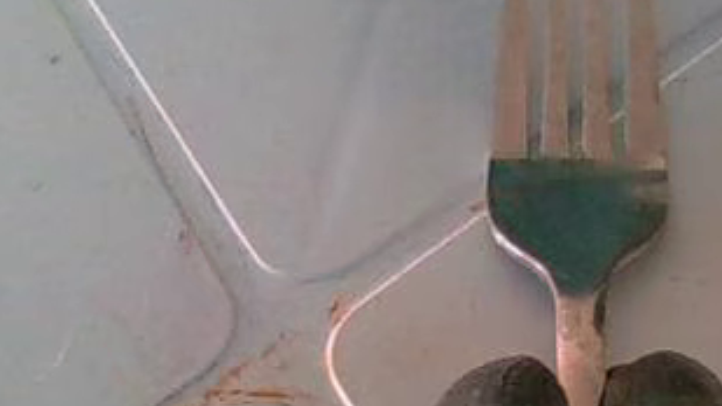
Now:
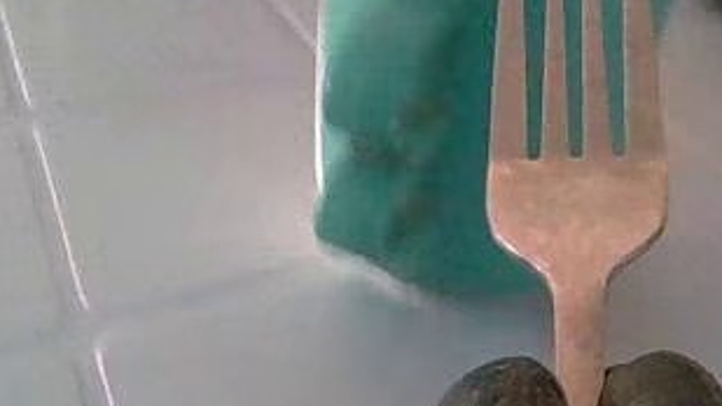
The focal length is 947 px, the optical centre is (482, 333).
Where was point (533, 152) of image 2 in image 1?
moved
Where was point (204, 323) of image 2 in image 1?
out of view
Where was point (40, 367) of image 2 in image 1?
out of view
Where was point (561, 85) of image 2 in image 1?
moved
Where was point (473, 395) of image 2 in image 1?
on the gripper
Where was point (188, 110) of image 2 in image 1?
out of view
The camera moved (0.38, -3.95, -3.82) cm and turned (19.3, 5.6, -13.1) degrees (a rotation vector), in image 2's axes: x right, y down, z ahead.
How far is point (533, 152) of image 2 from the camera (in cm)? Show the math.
Same point in image 1: it moved, so can't triangulate
Depth ≈ 13.3 cm
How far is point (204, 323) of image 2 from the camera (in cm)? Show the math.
Same point in image 1: out of view, so can't triangulate
Depth ≈ 21.7 cm
